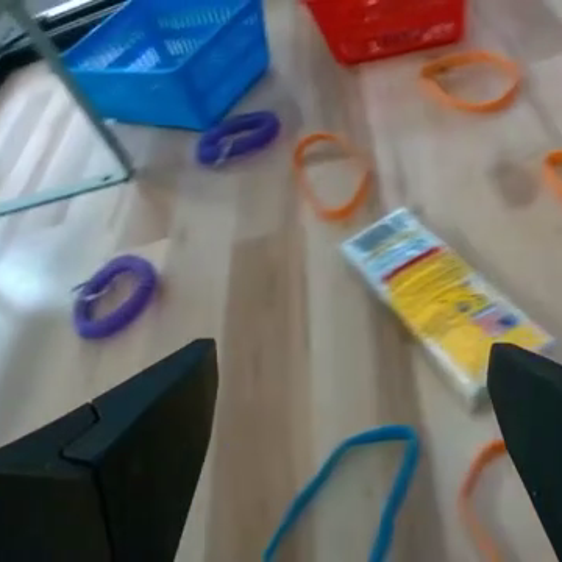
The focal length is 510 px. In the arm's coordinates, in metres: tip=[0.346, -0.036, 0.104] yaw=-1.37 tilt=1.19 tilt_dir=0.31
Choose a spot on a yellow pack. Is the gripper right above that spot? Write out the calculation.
Yellow pack: pixel (445, 305)
Going straight down, the gripper lands at: (413, 532)
Error right in the picture ~ 0.028 m
Error up in the picture ~ 0.076 m
Picture right, in the arm's axes = (cos(yaw), sin(yaw)) = (cos(-1.37), sin(-1.37)) = (0.199, -0.980)
Picture up, in the arm's axes = (-sin(yaw), cos(yaw)) = (0.980, 0.199)
Move = error right * picture right + error up * picture up = 0.028 * (0.199, -0.980) + 0.076 * (0.980, 0.199) = (0.080, -0.012) m
New position = tip + move = (0.346, -0.036) + (0.080, -0.012) = (0.426, -0.048) m
Length of the move = sqrt(0.080**2 + (-0.012)**2) = 0.081 m
Lined up (within 0.02 m)? 0.081 >= 0.02, so no
